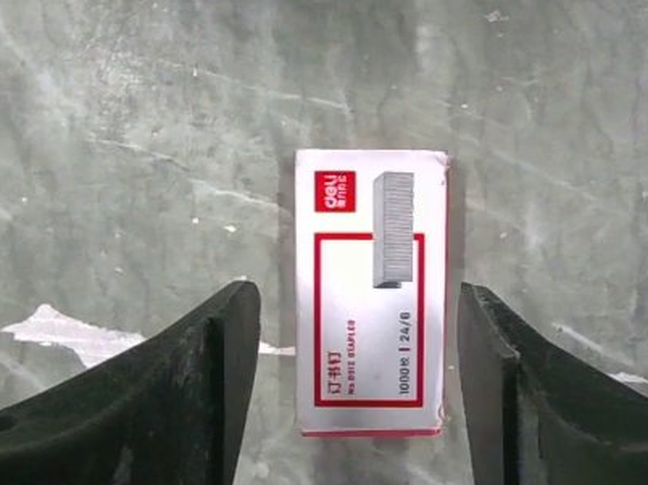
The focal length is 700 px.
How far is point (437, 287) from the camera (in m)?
0.167
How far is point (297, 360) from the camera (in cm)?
17.4
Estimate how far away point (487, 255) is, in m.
0.186
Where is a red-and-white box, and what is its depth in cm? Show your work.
Position in the image: (368, 245)
Endpoints: (372, 150), (372, 434)
Span in pixels = 434 - 150 = 284 px
Real span ≈ 7.0 cm
Depth = focal length × real span / span in pixels = 700 × 7.0 / 284 = 17.3 cm
